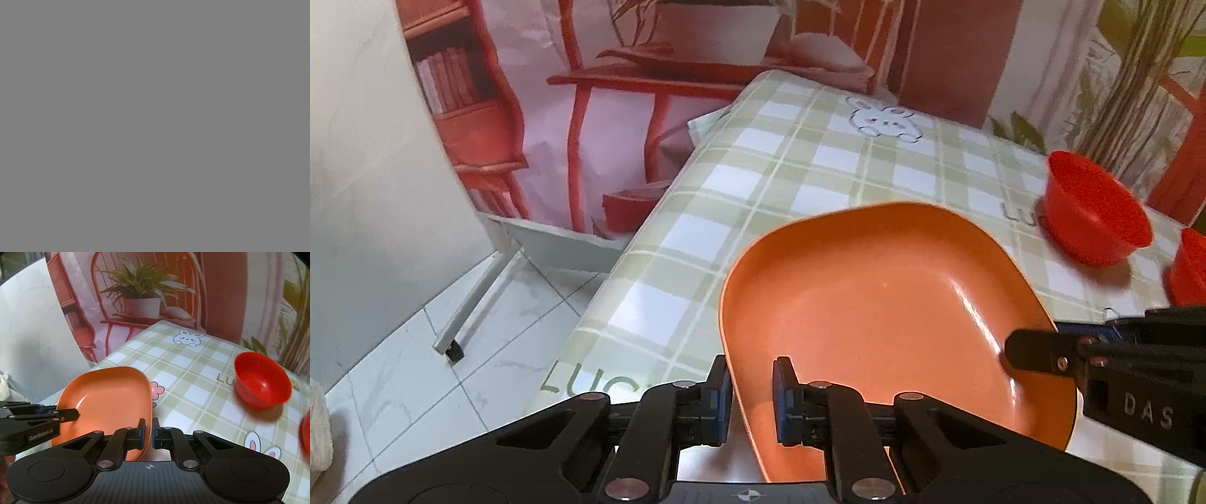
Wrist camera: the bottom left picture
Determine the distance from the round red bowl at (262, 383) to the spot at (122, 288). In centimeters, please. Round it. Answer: 52 cm
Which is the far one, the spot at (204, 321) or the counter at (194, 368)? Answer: the spot at (204, 321)
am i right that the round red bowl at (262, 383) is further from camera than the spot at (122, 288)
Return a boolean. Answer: false
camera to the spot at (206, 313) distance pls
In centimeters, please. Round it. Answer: 37 cm
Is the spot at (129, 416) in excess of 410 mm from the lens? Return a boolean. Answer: false
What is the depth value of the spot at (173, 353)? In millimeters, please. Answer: 335 mm
